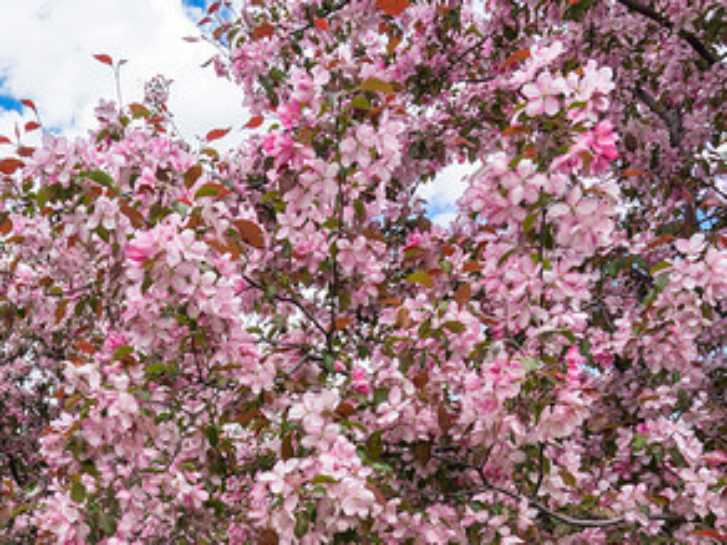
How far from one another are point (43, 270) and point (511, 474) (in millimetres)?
3056

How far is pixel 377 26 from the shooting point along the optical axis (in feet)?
19.7

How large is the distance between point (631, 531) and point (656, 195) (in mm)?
2381

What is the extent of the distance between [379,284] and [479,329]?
0.69 metres

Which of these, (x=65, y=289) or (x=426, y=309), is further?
(x=65, y=289)

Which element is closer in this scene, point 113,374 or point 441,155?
point 113,374

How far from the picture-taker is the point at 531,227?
12.6ft

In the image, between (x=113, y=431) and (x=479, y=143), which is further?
(x=479, y=143)

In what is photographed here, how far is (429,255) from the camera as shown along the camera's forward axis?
4.39 m

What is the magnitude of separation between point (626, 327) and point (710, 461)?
791 mm

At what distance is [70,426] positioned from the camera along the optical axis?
3.51m

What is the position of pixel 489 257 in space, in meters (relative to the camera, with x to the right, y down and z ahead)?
(0.54, -0.05, 4.01)

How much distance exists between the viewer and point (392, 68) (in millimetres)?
5373

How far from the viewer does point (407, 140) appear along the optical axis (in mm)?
5483

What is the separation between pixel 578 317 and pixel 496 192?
0.68m

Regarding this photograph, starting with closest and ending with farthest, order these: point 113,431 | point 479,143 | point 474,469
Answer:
point 113,431 < point 474,469 < point 479,143

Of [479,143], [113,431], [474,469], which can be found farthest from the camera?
[479,143]

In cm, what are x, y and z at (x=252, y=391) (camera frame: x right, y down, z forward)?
(-52, 55, 385)

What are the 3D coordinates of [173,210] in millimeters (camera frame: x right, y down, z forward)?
(-923, -284, 4072)

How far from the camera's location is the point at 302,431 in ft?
11.8

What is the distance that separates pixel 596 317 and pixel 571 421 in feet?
6.04

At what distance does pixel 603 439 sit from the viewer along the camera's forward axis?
5.12 meters

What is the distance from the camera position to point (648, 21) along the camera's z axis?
20.2 ft
